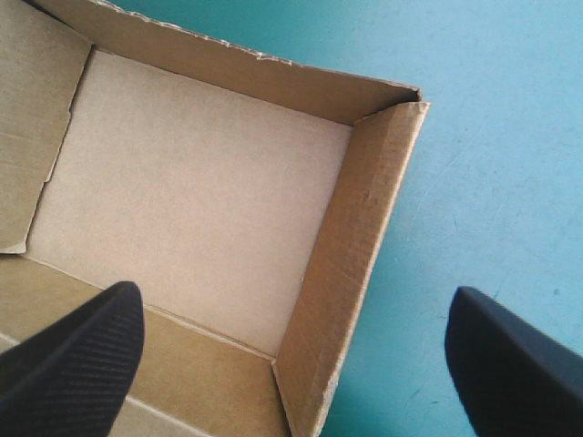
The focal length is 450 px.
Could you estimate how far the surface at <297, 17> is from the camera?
33.9 cm
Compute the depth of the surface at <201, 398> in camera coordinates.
23.8 cm
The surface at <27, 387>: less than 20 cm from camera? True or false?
true
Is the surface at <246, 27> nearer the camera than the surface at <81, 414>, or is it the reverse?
the surface at <81, 414>
